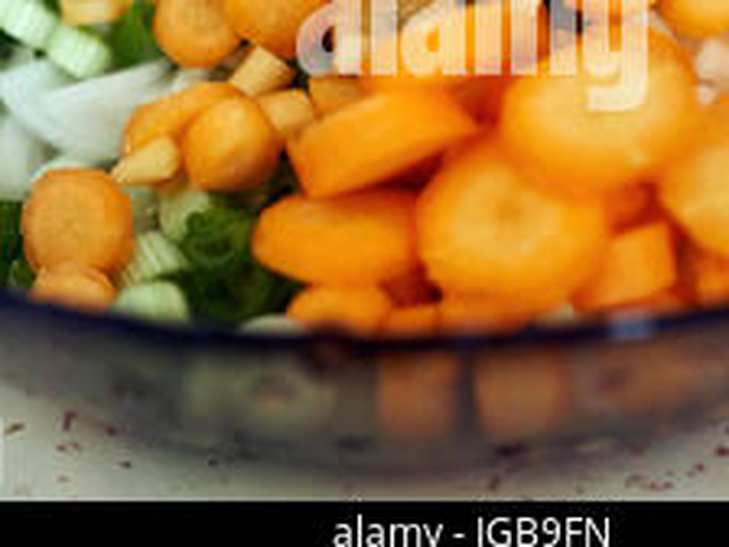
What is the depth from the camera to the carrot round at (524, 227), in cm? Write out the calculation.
Opposite edges: (416, 226), (609, 226)
Real size across the line of sight ≈ 2.7 cm
Size in the image = 609 - 416 = 193 px
Focal length ≈ 1830 px
Distance = focal length * real size / size in the image = 1830 * 2.7 / 193 = 25.6 cm
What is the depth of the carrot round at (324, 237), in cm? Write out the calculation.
Opposite edges: (251, 244), (415, 236)
Real size across the line of sight ≈ 2.4 cm
Size in the image = sqrt((415 - 251)^2 + (244 - 236)^2) = 164 px
Distance = focal length * real size / size in the image = 1830 * 2.4 / 164 = 26.8 cm
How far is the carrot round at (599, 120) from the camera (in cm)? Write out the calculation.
Opposite edges: (498, 111), (699, 110)
Real size across the line of sight ≈ 2.9 cm
Size in the image = sqrt((699 - 498)^2 + (111 - 110)^2) = 201 px
Distance = focal length * real size / size in the image = 1830 * 2.9 / 201 = 26.4 cm
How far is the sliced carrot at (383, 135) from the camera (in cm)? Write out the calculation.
Opposite edges: (297, 180), (460, 103)
Real size across the line of sight ≈ 2.6 cm
Size in the image = sqrt((460 - 297)^2 + (180 - 103)^2) = 180 px
Distance = focal length * real size / size in the image = 1830 * 2.6 / 180 = 26.4 cm
